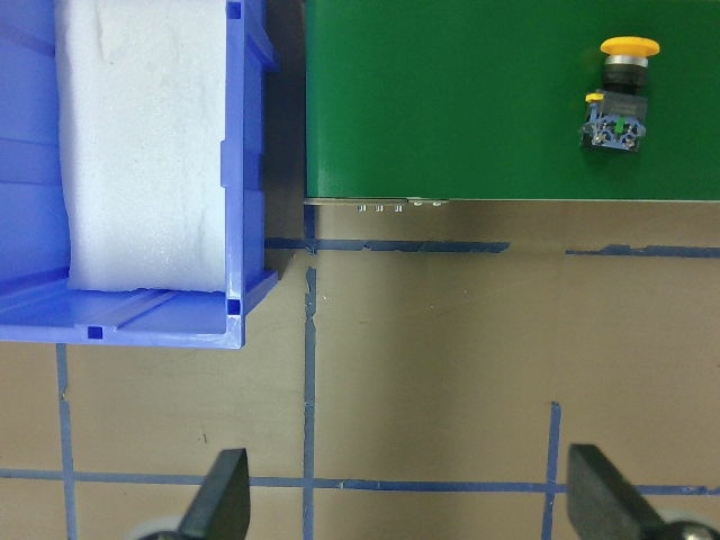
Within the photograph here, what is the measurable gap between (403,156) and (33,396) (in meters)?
0.42

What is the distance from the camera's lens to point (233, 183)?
342mm

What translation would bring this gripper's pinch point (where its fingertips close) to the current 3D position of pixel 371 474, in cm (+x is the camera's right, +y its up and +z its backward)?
(-0.4, -14.3, -35.6)

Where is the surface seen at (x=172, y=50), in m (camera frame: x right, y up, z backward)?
(-0.158, 0.185, -0.433)

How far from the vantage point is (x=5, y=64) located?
0.38 m

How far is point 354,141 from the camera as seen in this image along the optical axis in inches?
15.82

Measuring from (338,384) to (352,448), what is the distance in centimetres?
6.7

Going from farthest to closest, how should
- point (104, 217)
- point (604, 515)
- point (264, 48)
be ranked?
1. point (104, 217)
2. point (264, 48)
3. point (604, 515)

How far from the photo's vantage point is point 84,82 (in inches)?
17.19

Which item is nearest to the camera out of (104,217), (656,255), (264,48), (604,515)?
(604,515)

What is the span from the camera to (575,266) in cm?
48.7

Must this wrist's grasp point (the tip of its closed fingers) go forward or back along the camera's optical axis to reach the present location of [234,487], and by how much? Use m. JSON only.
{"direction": "back", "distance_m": 0.028}

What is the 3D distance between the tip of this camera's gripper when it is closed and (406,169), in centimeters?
28.0

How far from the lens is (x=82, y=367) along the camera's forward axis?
503mm

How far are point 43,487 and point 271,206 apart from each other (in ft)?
1.20

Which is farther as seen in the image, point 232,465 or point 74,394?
point 74,394

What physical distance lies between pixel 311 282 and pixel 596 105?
0.920ft

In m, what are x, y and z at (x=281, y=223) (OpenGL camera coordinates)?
(-0.075, 0.045, -0.482)

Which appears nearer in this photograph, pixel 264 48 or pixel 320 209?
pixel 264 48

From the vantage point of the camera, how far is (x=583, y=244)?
1.590 feet

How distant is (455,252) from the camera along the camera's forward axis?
0.49 metres

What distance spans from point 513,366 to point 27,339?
0.40m

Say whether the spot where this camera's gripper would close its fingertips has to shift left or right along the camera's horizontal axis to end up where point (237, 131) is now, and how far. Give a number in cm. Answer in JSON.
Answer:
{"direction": "left", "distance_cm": 9.3}

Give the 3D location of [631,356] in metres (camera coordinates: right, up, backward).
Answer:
(0.257, -0.080, -0.499)

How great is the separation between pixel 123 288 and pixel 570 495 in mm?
415

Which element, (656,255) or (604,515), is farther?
(656,255)

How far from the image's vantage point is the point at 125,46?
43.3cm
